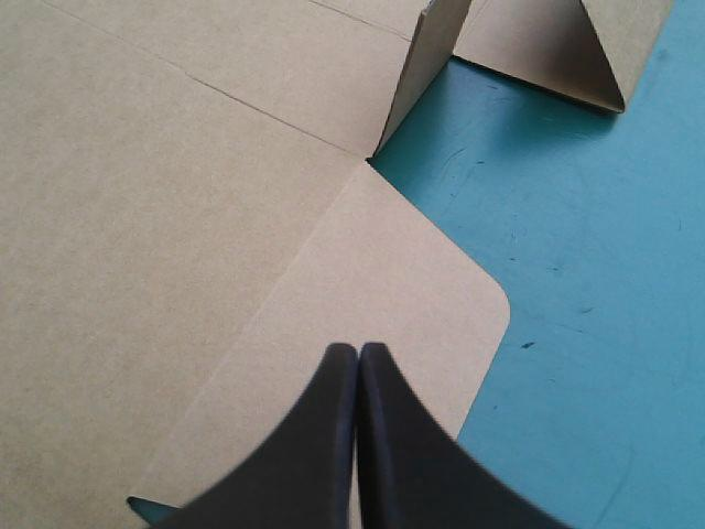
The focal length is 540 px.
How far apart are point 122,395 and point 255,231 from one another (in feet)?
0.296

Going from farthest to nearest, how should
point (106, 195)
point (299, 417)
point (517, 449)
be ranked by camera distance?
point (106, 195) > point (517, 449) > point (299, 417)

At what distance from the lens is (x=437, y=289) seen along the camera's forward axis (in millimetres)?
247

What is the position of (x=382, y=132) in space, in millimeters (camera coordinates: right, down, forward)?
(16, -55, 281)

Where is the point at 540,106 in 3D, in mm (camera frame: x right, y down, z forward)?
(104, -73, 302)

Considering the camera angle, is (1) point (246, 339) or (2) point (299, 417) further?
(1) point (246, 339)

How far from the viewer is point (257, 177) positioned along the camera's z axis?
27.8 cm

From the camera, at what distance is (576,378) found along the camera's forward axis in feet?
0.747

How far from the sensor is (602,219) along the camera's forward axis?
0.267 meters

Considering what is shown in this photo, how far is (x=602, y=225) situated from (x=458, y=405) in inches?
4.53

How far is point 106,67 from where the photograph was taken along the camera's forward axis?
12.37 inches

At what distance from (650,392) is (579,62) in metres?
0.191

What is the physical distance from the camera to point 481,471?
0.241 ft

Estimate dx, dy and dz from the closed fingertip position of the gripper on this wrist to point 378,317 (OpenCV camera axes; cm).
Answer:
(1.1, 0.3, 11.8)

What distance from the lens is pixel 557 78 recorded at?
31.3 centimetres

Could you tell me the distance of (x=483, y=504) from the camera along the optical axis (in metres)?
0.064

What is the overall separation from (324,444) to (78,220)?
0.230 meters

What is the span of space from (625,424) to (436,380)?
75 mm

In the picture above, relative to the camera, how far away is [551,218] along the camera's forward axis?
0.873 feet

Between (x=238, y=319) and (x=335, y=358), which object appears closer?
(x=335, y=358)

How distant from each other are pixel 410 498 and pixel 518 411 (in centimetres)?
17.2

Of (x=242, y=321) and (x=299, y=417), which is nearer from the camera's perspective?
(x=299, y=417)

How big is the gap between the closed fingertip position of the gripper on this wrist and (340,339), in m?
0.114

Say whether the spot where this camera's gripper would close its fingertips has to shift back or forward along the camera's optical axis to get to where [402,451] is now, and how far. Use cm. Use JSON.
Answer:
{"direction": "back", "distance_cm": 4.5}

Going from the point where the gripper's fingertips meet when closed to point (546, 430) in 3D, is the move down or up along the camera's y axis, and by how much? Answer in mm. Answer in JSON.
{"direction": "down", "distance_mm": 44}

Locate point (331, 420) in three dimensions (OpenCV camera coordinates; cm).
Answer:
(-0.3, 2.9, 8.6)

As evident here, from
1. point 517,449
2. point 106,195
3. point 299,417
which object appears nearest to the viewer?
point 299,417
